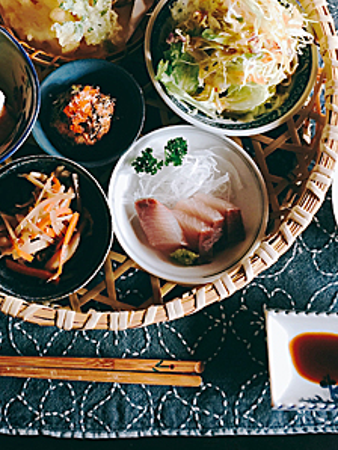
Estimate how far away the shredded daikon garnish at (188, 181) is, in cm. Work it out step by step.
Opposite edges: (135, 183), (230, 173)
Physical size ≈ 6.0 cm
Size in pixels = √((230 − 135)² + (183 − 173)²) = 96 px
Focal length ≈ 660 px
Distance from the camera = focal length × physical size / size in pixels = 660 × 6.0 / 96 = 41.2 cm
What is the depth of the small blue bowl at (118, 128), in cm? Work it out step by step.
Opposite edges: (34, 123), (143, 122)
Physical size ≈ 6.8 cm
Size in pixels = √((143 − 34)² + (123 − 122)²) = 109 px
Distance from the camera = focal length × physical size / size in pixels = 660 × 6.8 / 109 = 41.2 cm
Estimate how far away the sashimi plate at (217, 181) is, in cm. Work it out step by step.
Opposite edges: (107, 200), (268, 200)
Physical size ≈ 9.9 cm
Size in pixels = 268 − 107 = 161 px
Distance from the camera = focal length × physical size / size in pixels = 660 × 9.9 / 161 = 40.6 cm
